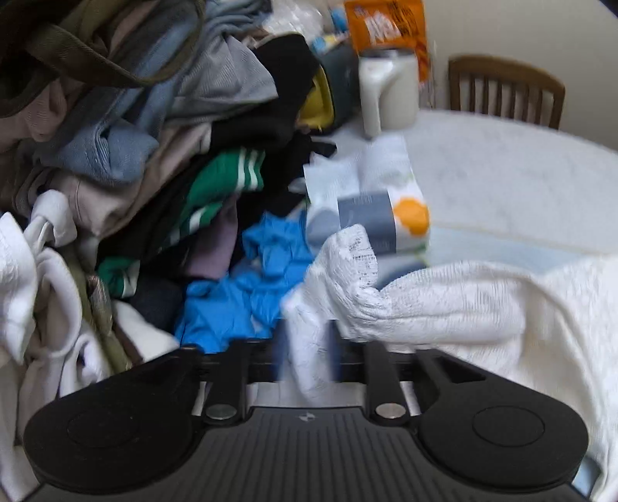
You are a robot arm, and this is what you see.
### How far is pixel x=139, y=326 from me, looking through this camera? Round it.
Roughly 17 cm from the viewpoint.

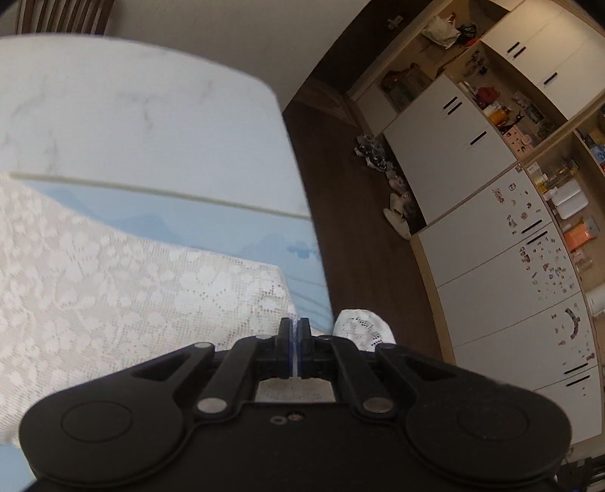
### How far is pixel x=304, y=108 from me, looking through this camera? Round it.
Roughly 193 cm from the viewpoint.

